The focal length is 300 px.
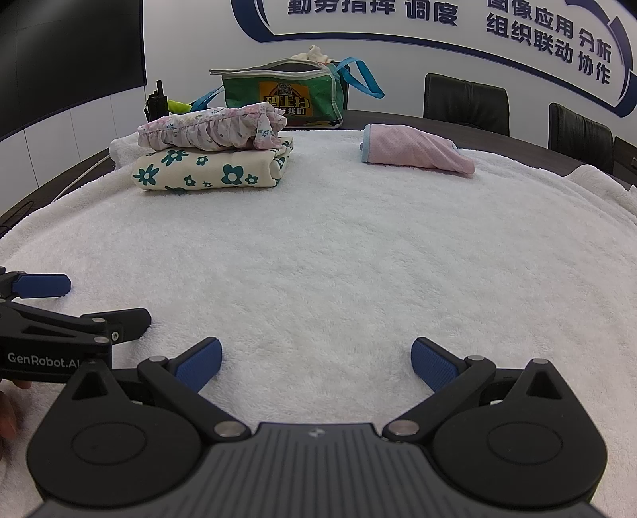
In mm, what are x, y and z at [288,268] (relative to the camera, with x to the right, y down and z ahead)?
(-21, -1, 211)

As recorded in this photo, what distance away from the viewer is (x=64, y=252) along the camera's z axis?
0.232 m

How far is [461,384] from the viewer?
0.239ft

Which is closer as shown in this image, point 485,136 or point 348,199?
point 348,199

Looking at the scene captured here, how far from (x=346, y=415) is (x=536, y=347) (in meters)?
0.128

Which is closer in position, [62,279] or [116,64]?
[62,279]

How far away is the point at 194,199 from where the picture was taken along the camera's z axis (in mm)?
307

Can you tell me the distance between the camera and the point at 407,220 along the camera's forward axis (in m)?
0.266

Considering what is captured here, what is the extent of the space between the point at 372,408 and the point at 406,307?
0.073m

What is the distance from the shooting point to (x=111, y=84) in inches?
60.26

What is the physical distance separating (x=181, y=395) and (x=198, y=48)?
10.184 feet

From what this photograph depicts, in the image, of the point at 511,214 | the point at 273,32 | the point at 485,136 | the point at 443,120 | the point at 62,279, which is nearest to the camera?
the point at 62,279

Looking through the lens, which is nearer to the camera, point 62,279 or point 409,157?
point 62,279

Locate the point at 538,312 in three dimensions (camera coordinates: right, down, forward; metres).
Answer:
(0.158, 0.030, 0.169)

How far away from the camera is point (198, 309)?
178 mm

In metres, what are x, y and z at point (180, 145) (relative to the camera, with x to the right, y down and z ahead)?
(-0.165, -0.149, 0.306)

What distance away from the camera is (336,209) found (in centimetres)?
28.2

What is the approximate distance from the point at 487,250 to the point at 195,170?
1.013 feet

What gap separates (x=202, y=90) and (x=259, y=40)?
733 mm

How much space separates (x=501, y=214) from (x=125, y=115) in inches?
102.52

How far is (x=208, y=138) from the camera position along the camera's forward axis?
0.291 m

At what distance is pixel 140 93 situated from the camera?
1.858 m

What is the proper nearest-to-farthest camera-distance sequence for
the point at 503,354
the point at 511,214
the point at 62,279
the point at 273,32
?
the point at 503,354, the point at 62,279, the point at 511,214, the point at 273,32
